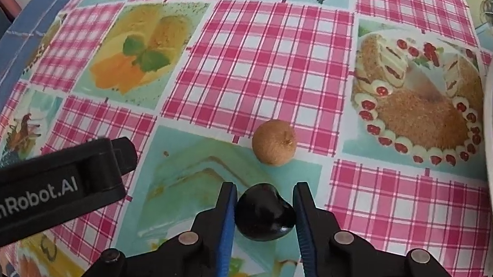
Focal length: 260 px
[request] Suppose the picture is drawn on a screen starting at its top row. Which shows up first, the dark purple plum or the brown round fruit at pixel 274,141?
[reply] the brown round fruit
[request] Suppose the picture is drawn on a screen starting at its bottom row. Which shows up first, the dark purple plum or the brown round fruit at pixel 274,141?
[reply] the dark purple plum
